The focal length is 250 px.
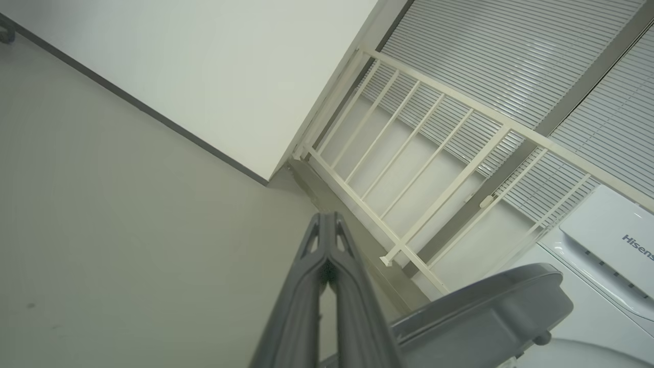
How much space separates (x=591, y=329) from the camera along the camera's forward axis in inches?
12.86

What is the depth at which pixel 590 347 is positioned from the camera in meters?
0.328

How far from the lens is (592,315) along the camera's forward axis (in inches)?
13.00

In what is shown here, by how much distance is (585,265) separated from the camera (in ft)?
1.173

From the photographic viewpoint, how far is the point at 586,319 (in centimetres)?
33.3

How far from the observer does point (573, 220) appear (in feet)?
1.233

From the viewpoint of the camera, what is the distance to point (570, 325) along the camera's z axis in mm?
341

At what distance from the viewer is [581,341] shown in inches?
12.99

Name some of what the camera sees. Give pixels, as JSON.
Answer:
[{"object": "cream railing", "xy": [408, 168]}]

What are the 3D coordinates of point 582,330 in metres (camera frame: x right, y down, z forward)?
(0.367, 0.219, 0.332)

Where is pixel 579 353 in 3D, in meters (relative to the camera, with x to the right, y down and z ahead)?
(0.371, 0.258, 0.338)
